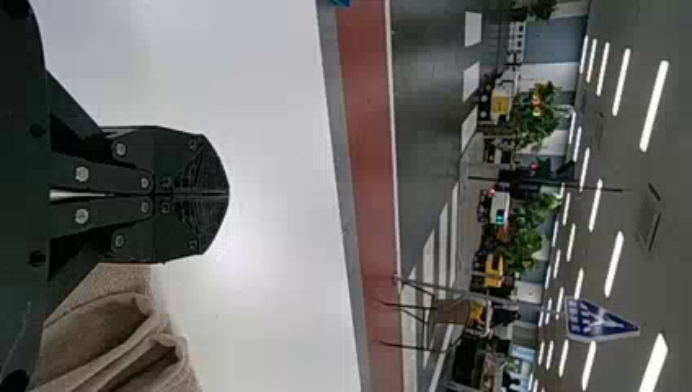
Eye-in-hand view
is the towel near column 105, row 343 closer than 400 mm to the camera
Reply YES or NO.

YES

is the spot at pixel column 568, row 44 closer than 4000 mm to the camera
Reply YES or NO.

NO

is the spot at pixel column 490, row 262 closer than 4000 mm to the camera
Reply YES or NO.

NO

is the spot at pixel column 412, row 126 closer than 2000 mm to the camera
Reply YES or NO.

NO

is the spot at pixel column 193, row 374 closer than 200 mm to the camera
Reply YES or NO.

NO

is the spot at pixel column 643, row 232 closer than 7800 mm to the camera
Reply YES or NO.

YES

